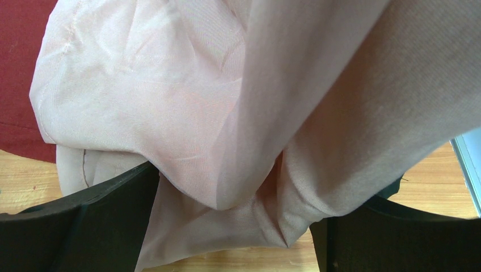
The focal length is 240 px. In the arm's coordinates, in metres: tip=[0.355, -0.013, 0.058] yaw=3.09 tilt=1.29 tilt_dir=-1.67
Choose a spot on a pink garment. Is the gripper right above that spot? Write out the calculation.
Pink garment: pixel (146, 85)
Going straight down, the gripper lands at: (224, 174)
Gap right in the image ≈ -0.061 m
Gap up in the image ≈ 0.064 m
Image right, in the arm's axes = (cos(yaw), sin(yaw)) = (cos(3.09), sin(3.09)) = (-0.999, 0.052)
Image up, in the arm's axes = (-sin(yaw), cos(yaw)) = (-0.052, -0.999)
Move = gap right * image right + gap up * image up = -0.061 * (-0.999, 0.052) + 0.064 * (-0.052, -0.999) = (0.058, -0.067) m
Goal = tip + move = (0.355, -0.013) + (0.058, -0.067) = (0.413, -0.080) m
Length of the move = sqrt(0.058^2 + (-0.067)^2) = 0.089 m
Lined up (within 0.02 m)? 0.089 >= 0.02, so no
